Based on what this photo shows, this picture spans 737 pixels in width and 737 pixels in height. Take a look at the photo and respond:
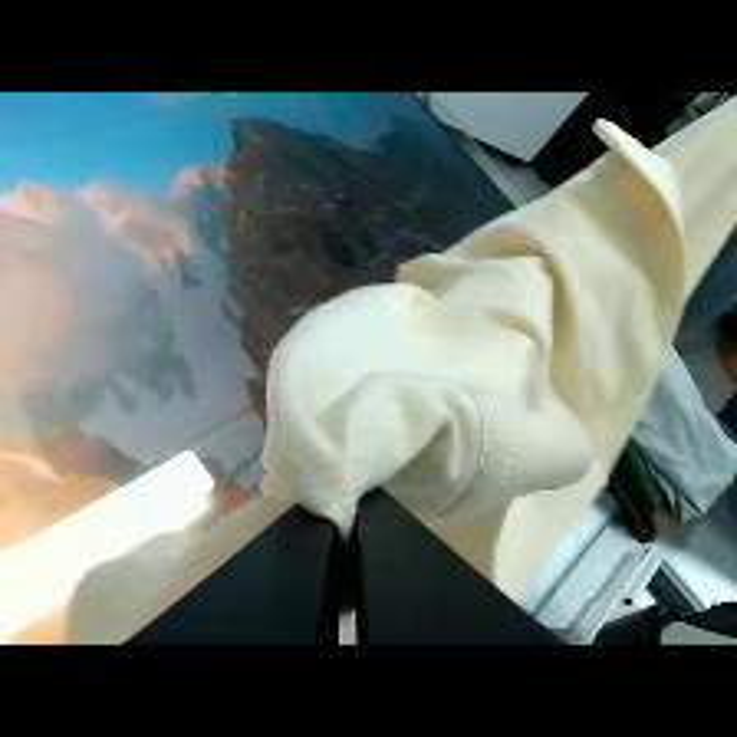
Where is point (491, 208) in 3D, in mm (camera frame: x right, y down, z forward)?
(225, -261, 1200)

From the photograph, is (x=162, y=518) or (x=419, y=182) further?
(x=419, y=182)

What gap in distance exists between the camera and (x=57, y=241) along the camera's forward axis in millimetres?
800

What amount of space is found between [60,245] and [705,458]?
0.81m

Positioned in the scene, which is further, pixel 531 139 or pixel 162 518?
pixel 531 139

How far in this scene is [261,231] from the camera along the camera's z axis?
0.94 m

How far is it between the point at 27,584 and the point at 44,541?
0.04m

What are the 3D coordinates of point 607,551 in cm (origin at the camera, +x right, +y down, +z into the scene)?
(31.6, 20.5, 94.6)

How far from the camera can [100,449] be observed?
2.344 feet

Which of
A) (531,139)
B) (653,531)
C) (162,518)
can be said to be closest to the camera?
(162,518)

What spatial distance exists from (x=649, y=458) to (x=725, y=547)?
0.19 m

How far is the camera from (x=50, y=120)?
88.0 cm

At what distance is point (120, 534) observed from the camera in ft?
2.24

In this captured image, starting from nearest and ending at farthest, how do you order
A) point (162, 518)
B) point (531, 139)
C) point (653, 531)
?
point (162, 518) → point (653, 531) → point (531, 139)

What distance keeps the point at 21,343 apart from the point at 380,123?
26.50 inches

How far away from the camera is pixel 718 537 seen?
1050 millimetres

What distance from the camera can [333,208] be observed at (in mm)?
1028

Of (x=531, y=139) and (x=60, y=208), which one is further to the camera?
(x=531, y=139)

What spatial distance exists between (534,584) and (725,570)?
323 mm

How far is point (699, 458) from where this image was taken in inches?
39.29

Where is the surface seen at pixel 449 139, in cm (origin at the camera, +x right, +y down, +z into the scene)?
(16.6, -38.1, 124.6)

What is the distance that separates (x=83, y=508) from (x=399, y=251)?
555 millimetres

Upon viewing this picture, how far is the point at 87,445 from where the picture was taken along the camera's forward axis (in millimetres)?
709
